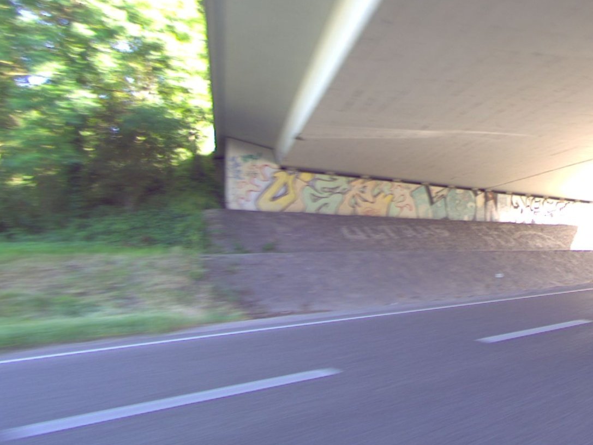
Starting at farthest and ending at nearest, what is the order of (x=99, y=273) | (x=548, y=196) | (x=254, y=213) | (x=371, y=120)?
1. (x=548, y=196)
2. (x=254, y=213)
3. (x=371, y=120)
4. (x=99, y=273)

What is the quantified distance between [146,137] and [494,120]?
37.3 feet

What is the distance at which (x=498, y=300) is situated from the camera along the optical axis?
40.2 ft

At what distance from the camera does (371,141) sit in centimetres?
1985

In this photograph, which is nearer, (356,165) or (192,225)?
(192,225)

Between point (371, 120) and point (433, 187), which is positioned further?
point (433, 187)

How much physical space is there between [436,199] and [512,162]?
601cm

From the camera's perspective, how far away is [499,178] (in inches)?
1157

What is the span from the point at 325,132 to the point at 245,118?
3347 millimetres

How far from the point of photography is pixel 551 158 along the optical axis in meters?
23.0

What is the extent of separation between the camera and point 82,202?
789 inches

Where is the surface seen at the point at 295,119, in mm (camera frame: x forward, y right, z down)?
(17870, 23, -3229)

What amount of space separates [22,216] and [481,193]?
23.8 m

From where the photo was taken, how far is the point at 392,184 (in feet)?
91.1

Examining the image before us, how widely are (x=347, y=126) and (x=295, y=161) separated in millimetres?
6681

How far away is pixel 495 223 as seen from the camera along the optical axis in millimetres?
30037

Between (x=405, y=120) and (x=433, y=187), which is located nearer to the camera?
(x=405, y=120)

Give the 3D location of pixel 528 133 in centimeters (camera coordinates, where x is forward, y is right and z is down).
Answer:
(1836, 821, -305)

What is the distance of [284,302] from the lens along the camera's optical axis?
13942 millimetres

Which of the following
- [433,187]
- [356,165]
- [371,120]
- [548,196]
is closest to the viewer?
[371,120]

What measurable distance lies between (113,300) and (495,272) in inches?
539

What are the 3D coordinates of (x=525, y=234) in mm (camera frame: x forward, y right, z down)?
(29923, 13257, 666)

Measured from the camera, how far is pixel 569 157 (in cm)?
2286
